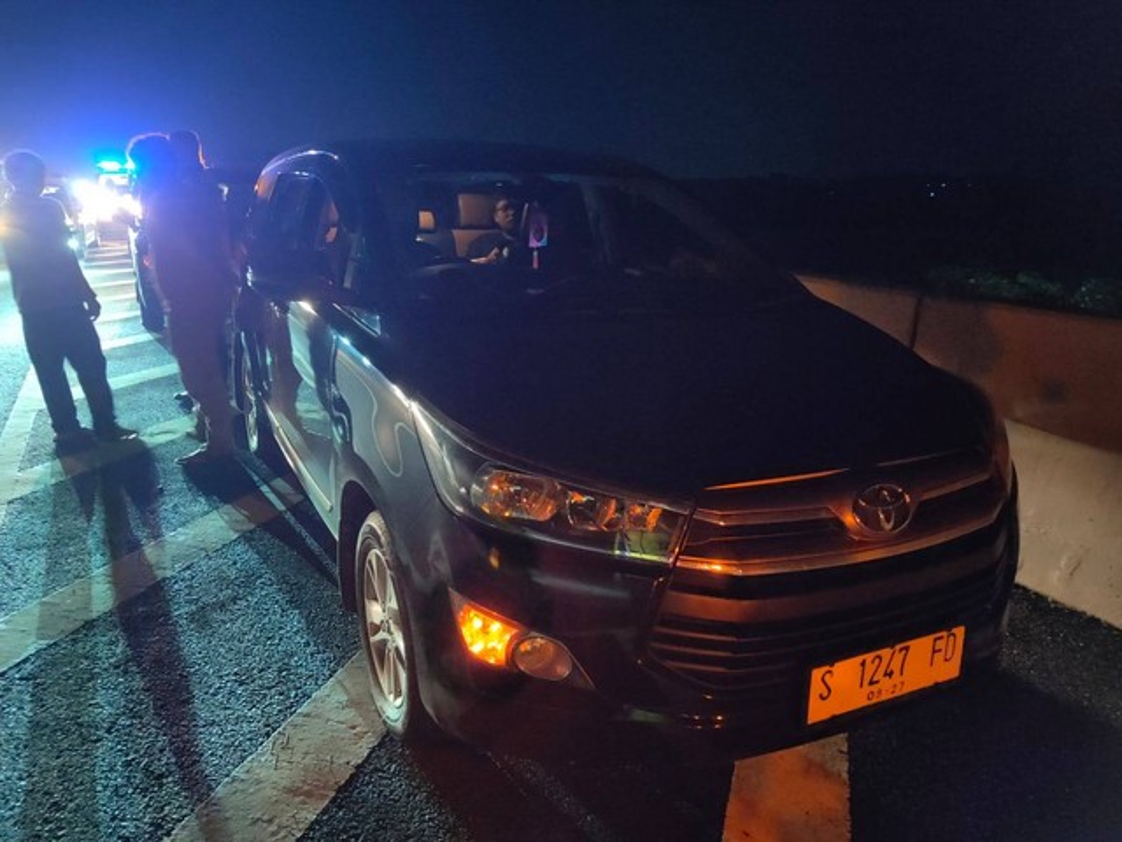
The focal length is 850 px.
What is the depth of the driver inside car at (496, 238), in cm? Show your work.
Opposite edges: (498, 198), (497, 263)
True span ≈ 27.1 cm
Span in pixels = √((498 - 497)² + (263 - 198)²) = 65 px
Depth = focal length · true span / span in pixels = 850 · 27.1 / 65 = 354.4 cm
